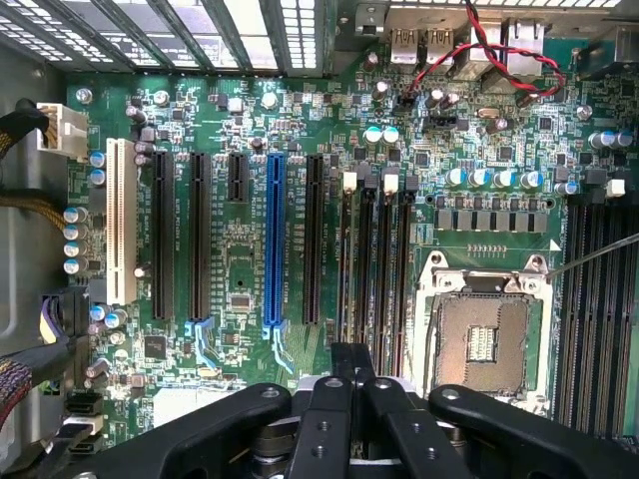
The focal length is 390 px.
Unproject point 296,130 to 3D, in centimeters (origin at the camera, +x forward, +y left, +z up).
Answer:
(21.3, 1.2, 6.2)

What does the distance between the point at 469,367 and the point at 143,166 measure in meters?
0.209

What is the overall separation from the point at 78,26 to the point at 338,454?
18.9cm

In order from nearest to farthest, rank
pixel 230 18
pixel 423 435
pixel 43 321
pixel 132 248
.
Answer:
pixel 423 435, pixel 230 18, pixel 43 321, pixel 132 248

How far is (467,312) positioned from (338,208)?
0.301ft

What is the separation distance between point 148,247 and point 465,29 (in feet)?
0.649

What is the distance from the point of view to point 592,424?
0.722 ft

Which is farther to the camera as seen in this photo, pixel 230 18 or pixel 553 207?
pixel 553 207

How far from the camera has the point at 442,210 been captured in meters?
0.211

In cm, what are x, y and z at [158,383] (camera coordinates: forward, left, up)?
(22.2, 9.1, -7.9)

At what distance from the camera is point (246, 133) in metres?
0.213

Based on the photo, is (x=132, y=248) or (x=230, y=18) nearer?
(x=230, y=18)

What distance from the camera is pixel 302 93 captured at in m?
0.212

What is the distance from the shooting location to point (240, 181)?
20.6cm

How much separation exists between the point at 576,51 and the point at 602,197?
0.079 metres

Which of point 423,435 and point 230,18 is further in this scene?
point 230,18

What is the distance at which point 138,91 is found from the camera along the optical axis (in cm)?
21.1

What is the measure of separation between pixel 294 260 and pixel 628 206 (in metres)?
0.179

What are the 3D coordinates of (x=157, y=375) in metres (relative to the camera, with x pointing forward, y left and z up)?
(0.221, 0.092, -0.075)

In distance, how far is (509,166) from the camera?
0.701 feet

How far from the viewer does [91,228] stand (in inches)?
8.44

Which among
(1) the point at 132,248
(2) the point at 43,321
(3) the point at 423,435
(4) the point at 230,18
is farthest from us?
(1) the point at 132,248

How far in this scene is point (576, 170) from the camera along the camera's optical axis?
214 mm
